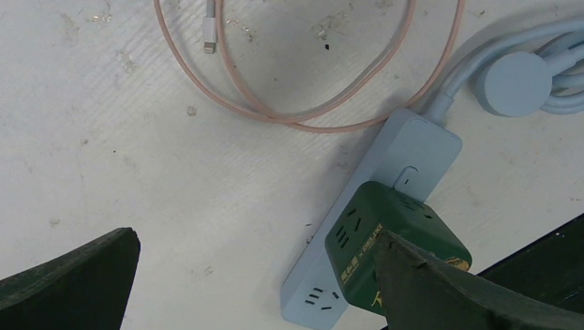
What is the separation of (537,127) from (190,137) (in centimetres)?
23.5

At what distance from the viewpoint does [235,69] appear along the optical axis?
0.846 ft

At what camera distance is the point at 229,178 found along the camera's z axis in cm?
28.4

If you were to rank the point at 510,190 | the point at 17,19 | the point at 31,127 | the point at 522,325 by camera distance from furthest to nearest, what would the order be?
the point at 510,190 > the point at 31,127 > the point at 17,19 > the point at 522,325

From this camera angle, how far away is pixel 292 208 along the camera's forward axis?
0.30 metres

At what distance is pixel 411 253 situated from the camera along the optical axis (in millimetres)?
114

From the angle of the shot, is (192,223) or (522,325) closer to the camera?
(522,325)

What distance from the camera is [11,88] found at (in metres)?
0.25

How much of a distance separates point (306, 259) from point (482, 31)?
0.19 m

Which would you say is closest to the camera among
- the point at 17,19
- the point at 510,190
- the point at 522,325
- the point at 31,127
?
the point at 522,325

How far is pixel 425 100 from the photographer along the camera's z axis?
272 mm

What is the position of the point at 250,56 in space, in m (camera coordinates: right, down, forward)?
(-0.026, -0.067, 0.256)

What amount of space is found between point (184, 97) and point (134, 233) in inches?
5.45

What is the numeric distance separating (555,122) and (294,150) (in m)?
0.18

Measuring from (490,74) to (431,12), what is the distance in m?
0.05

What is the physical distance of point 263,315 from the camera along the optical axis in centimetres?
33.1

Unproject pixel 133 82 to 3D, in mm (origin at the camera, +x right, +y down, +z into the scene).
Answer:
(-101, -53, 256)

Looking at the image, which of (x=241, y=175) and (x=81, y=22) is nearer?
(x=81, y=22)

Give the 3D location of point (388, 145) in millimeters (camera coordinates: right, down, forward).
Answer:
(58, -11, 253)

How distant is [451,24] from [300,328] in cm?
25.5

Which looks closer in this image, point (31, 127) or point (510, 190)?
point (31, 127)

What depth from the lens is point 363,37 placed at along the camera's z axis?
25.6 centimetres

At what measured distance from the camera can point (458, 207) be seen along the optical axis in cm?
30.3
